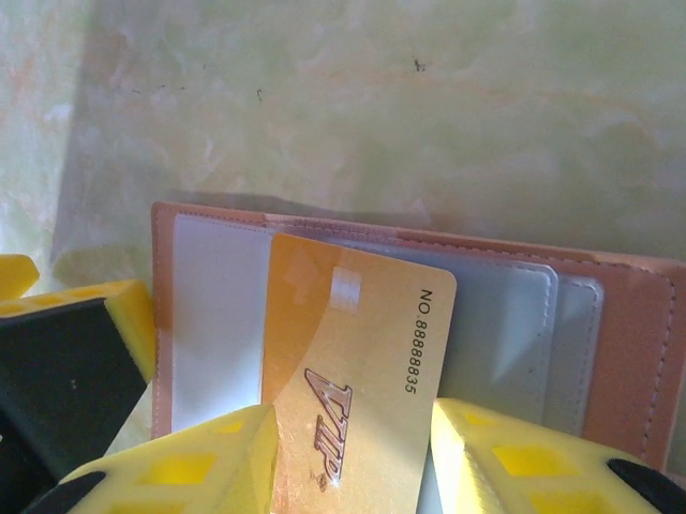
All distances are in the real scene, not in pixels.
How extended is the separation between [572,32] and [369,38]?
0.048 metres

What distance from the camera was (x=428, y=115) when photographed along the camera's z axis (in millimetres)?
101

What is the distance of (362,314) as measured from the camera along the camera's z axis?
4.55 inches

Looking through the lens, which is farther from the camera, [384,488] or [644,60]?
[384,488]

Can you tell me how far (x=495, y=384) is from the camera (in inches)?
3.98

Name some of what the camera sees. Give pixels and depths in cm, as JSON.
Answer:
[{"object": "card holder", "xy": [632, 353], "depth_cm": 8.1}, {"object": "golden credit card", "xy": [359, 343], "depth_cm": 11.7}]

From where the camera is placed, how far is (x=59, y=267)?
0.212m

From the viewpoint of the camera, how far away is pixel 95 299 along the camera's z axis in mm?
130

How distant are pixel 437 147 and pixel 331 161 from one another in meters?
0.031

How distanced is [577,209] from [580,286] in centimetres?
1.6

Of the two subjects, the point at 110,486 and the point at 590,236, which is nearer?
the point at 110,486

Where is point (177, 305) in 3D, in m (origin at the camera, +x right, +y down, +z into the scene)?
(-0.064, 0.018, 0.157)

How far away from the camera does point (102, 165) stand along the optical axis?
183 mm

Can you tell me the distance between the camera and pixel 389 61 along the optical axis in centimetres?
10.6

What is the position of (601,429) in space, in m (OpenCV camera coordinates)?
(0.054, 0.036, 0.086)

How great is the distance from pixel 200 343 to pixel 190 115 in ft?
0.270

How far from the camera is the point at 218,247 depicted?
14.3 centimetres

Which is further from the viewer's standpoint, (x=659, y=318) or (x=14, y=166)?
(x=14, y=166)
